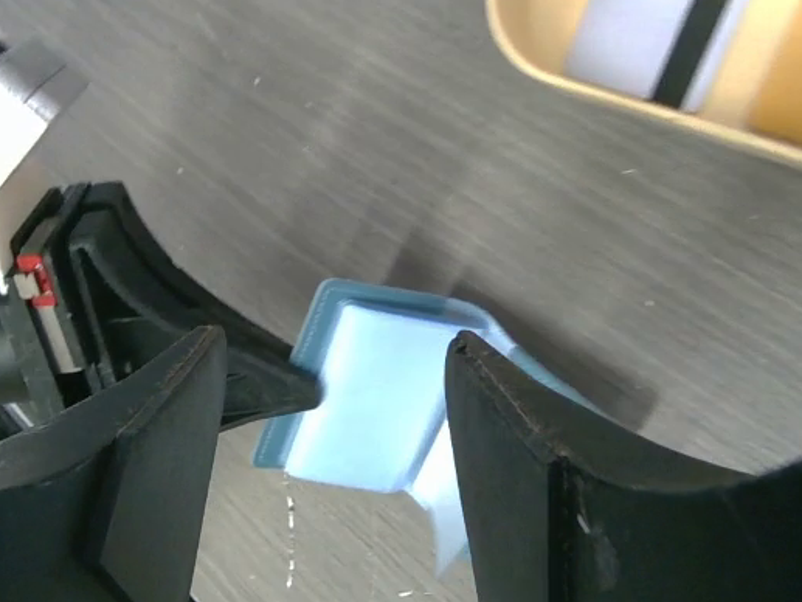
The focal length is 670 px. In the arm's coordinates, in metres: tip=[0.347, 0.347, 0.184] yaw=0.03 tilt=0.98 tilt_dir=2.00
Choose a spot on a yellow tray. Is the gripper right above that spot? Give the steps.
Yellow tray: pixel (779, 14)
Spot straight below the gripper: (525, 303)
Error right in the image: about 0.095 m
Error up in the image: about 0.108 m
Image right, in the arm's axes = (cos(yaw), sin(yaw)) = (cos(0.03), sin(0.03)) = (1.000, 0.030)
Image up, in the arm's axes = (-sin(yaw), cos(yaw)) = (-0.030, 1.000)
Move = error right * image right + error up * image up = 0.095 * (1.000, 0.030) + 0.108 * (-0.030, 1.000) = (0.092, 0.111) m
Target = tip + move = (0.347, 0.347) + (0.092, 0.111) = (0.439, 0.458) m
Distance to move = sqrt(0.092^2 + 0.111^2) = 0.144 m
Lined up (within 0.02 m)? 0.144 >= 0.02, so no
